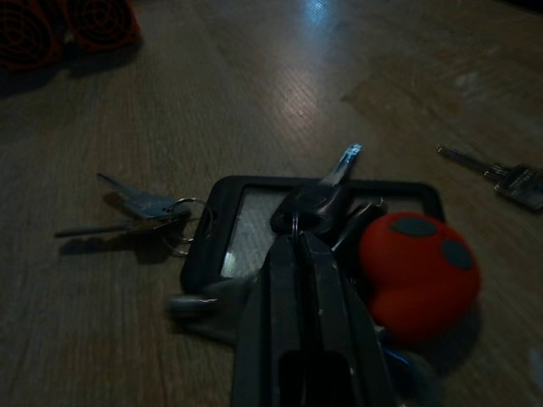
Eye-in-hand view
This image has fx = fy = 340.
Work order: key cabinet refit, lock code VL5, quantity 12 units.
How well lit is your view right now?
It's quite dim, with only a faint bluish glare on the surface.
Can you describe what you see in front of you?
I'm looking down at a wooden surface with several keys on it, some of them on a ring at the left and another off to the right. My dark gripper is over a black-framed flat item, with a dark-headed key and a rounded red object with grey spots beside it. Two orange items with dark round grilles are partly visible at the top left.
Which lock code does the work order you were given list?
Lock code VL5
how far away is the spot at pixel (56, 345) from the camera in this shot
In metres, please.
0.131 m
I'd like to know the distance between the spot at pixel (88, 136) and the spot at pixel (35, 208). In metres, please.
0.067 m
Is the key located at (321, 196) more remote from the camera than the spot at pixel (213, 193)?
No
What is the Euclidean distance between the spot at pixel (19, 303) and the key located at (321, 196), in metres?
0.139 m
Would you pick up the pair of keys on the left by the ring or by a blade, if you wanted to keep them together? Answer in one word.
Ring
